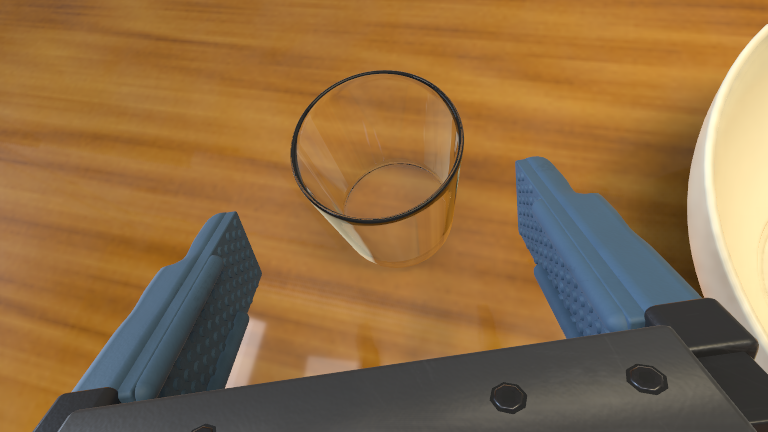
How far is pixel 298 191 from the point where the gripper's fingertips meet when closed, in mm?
158

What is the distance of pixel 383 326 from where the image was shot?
257mm

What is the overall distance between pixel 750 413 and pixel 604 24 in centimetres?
32.2

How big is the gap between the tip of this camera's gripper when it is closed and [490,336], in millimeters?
130

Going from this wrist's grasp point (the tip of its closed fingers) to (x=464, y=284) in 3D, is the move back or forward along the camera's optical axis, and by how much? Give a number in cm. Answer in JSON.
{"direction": "forward", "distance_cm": 10.6}

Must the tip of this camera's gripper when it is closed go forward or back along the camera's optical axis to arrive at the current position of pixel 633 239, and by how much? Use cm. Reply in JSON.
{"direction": "back", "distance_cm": 5.8}

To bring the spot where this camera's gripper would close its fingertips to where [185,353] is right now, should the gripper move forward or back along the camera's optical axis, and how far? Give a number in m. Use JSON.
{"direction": "back", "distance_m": 0.047}

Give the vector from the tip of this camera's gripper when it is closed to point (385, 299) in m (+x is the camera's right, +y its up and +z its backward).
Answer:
(0.002, -0.049, -0.110)

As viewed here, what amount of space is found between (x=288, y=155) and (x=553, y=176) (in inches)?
8.71

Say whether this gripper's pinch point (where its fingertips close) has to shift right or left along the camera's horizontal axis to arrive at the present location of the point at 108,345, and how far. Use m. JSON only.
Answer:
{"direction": "left", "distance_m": 0.061}

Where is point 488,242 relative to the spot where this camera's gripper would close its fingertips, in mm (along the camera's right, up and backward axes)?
(65, -15, -113)

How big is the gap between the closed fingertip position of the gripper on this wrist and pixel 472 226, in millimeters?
132

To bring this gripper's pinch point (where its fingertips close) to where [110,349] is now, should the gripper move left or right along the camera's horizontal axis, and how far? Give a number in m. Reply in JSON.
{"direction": "left", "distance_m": 0.060}

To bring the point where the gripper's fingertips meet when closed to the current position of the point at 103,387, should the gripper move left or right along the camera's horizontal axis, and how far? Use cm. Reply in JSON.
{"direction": "left", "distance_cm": 5.4}

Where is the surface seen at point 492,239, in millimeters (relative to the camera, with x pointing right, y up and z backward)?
(67, -14, -267)

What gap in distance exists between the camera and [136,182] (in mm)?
322

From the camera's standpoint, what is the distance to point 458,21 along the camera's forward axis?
0.34 m

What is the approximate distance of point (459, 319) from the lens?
9.94 inches

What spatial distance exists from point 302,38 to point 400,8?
82 mm

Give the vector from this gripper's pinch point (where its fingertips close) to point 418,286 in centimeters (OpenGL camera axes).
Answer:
(2.2, -4.1, -11.0)
